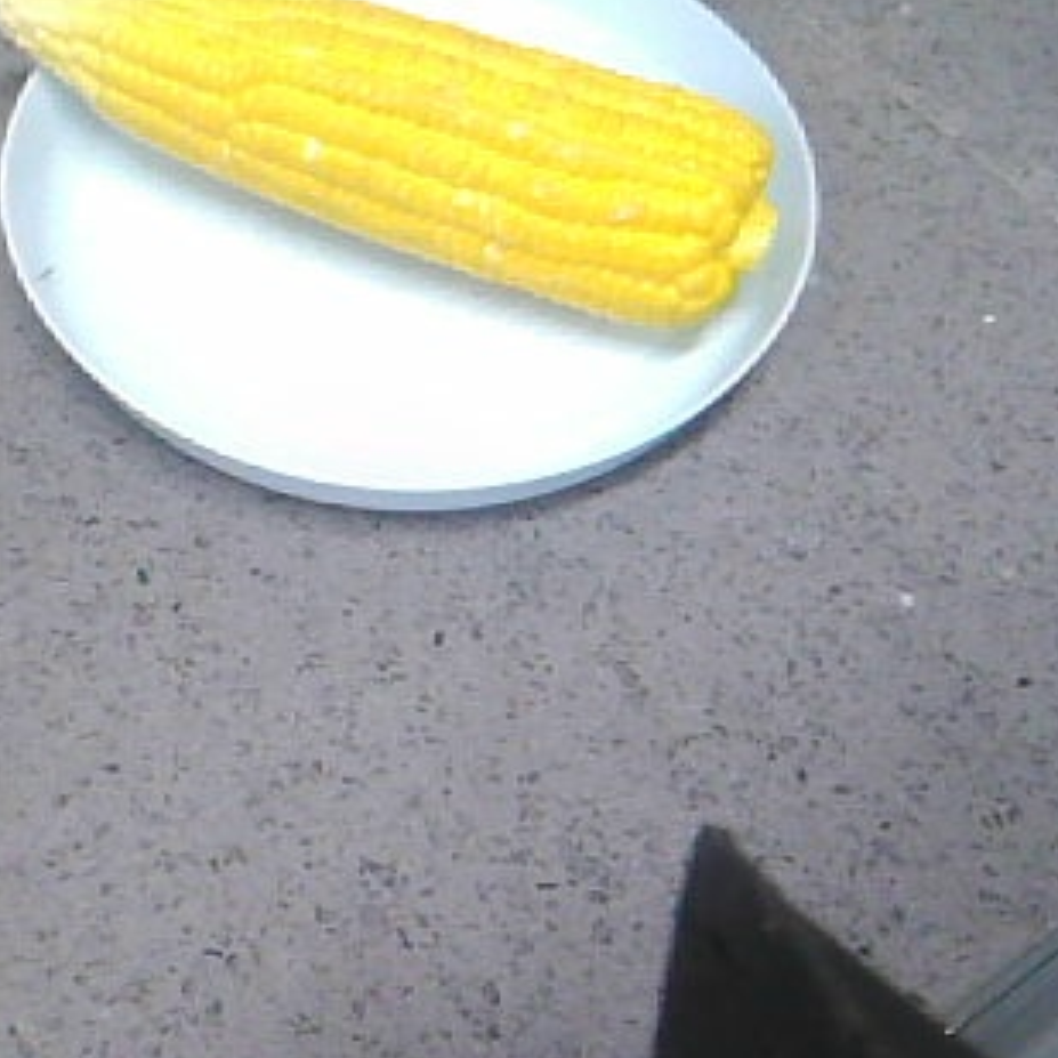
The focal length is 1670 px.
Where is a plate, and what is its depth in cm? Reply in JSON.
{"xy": [333, 368], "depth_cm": 36.8}
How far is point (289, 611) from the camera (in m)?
0.339
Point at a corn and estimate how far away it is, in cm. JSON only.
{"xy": [600, 190], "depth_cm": 34.5}
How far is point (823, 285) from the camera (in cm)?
38.9
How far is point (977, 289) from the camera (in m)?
0.389
